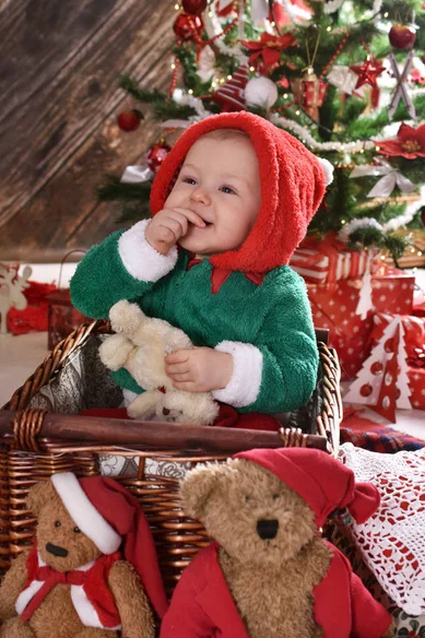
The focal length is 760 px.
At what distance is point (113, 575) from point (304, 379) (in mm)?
363

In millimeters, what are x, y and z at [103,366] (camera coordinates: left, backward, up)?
(187, -1298, -81)

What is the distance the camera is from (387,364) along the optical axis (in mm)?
1890

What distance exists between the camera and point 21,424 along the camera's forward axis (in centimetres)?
82

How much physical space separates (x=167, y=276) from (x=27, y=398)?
341 millimetres

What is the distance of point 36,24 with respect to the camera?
9.60ft

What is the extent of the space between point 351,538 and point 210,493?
39 centimetres

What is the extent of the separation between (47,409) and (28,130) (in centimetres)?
226

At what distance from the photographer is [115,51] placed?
308 cm

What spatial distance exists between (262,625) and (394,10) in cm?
162

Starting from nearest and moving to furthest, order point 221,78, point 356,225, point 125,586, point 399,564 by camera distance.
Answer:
point 125,586, point 399,564, point 356,225, point 221,78

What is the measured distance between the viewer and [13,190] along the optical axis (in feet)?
10.1

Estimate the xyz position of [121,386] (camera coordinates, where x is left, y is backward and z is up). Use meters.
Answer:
(0.14, -1.16, -0.10)

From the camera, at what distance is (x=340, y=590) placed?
0.78 metres

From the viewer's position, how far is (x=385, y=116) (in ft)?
7.00

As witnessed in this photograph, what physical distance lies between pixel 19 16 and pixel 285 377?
7.90ft

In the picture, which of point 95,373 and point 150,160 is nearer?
point 95,373

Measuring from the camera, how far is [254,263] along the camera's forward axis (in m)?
1.10

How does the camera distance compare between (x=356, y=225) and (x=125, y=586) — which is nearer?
(x=125, y=586)

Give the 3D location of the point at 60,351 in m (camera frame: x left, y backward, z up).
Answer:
(0.22, -1.09, -0.05)

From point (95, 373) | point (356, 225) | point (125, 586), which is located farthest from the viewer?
point (356, 225)

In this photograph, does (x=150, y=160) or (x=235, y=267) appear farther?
(x=150, y=160)

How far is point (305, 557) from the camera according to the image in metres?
0.78
